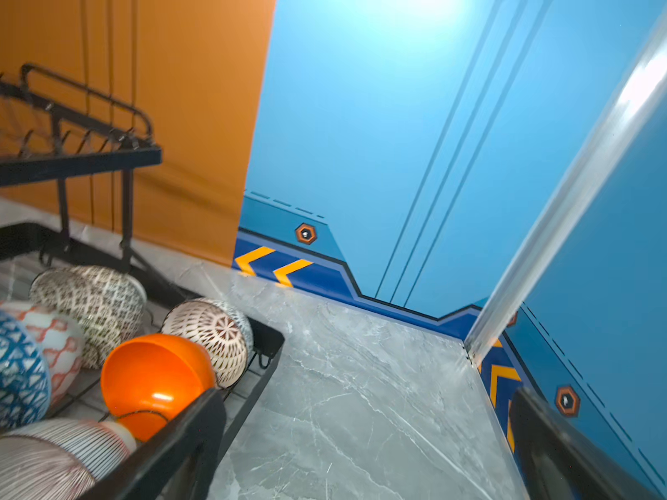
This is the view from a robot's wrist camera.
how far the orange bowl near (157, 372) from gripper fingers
Looks like 332 millimetres.

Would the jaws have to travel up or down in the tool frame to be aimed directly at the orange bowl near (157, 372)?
The gripper should go down.

